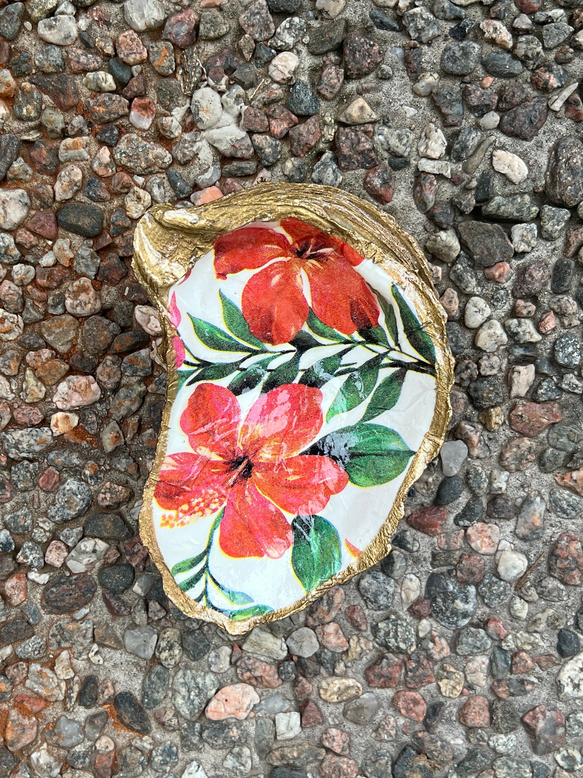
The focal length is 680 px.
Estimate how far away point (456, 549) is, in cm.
16.0
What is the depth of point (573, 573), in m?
0.157
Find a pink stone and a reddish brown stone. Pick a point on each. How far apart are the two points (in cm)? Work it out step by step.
Pink stone: pixel (232, 702), depth ≈ 16.3 cm
Reddish brown stone: pixel (67, 593), depth ≈ 16.1 cm
Gap across the image ≈ 4.7 cm
Depth gap = 16.3 - 16.1 = 0.2 cm
Distance = √(gap across the image² + depth gap²) = √(4.7² + 0.2²) = 4.7 cm
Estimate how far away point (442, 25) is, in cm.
14.2
